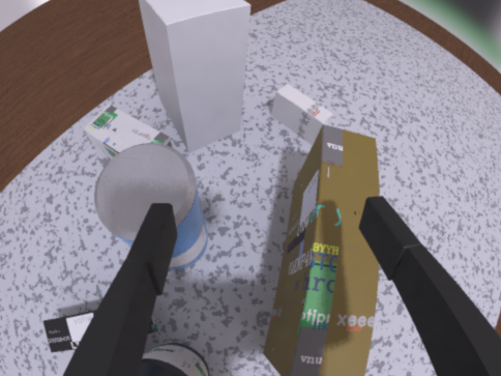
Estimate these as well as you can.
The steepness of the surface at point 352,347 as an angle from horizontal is 0 degrees.
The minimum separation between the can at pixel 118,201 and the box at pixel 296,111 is 15.9 centimeters.
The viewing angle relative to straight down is 26 degrees.
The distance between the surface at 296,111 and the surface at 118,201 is 22.6 centimeters.
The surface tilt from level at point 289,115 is 90 degrees.
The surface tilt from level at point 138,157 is 0 degrees.
